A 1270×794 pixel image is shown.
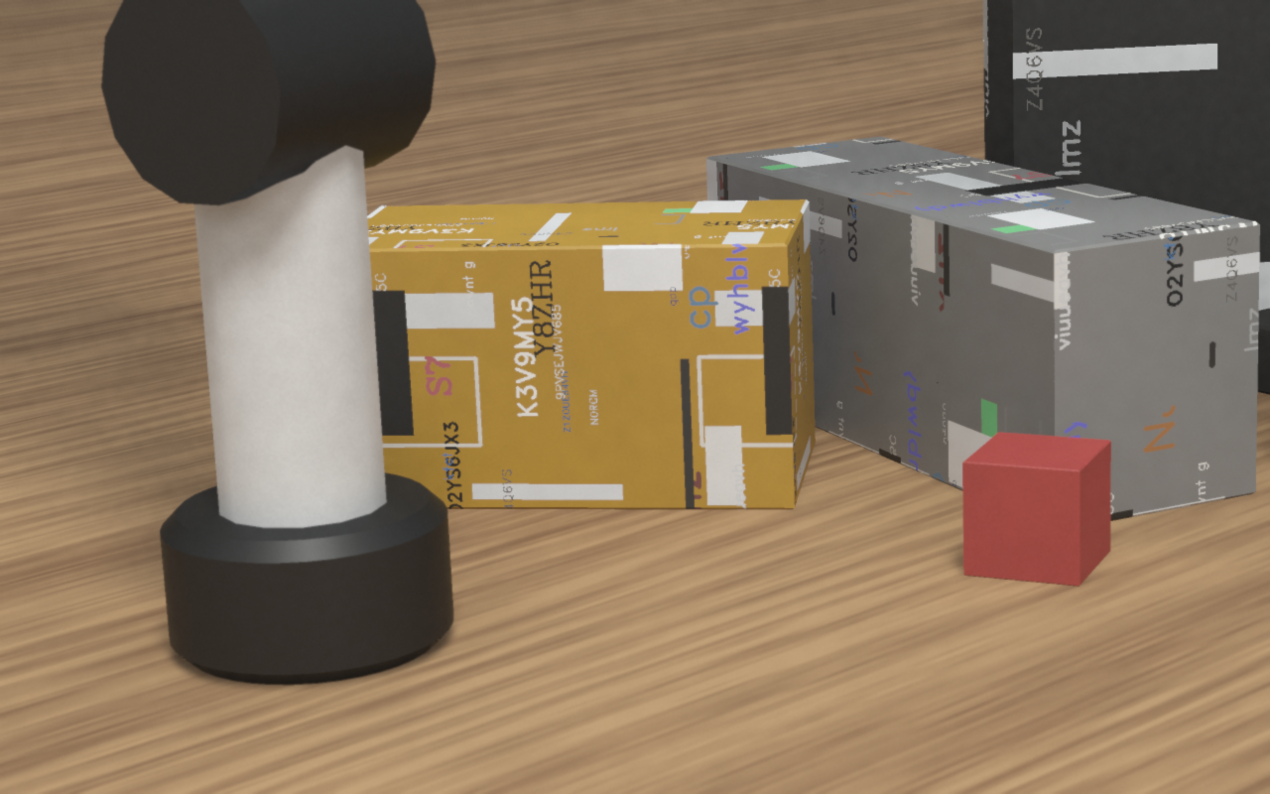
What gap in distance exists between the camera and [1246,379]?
726 mm

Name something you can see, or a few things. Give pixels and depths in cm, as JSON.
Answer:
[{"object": "box", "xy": [1021, 315], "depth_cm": 70.8}]

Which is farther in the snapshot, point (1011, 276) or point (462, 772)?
point (1011, 276)

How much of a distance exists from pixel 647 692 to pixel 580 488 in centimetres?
14.9

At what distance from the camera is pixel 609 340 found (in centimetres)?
73.5

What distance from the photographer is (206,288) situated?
61.7 centimetres

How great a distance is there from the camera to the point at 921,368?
76.0cm

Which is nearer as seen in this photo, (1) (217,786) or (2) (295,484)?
(1) (217,786)

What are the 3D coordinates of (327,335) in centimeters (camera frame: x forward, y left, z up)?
(61.2, 7.1, 1.4)

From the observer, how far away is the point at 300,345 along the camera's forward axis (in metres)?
0.610

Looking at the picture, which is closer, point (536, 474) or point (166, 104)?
point (166, 104)

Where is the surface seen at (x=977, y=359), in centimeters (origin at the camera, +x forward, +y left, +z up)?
(73.2, -9.4, 1.0)

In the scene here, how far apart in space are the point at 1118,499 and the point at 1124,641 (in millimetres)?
98

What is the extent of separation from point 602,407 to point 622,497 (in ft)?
0.087

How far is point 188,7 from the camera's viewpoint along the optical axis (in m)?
0.586

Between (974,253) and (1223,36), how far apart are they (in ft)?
0.552

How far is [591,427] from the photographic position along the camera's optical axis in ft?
2.433

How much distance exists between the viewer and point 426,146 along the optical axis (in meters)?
1.432
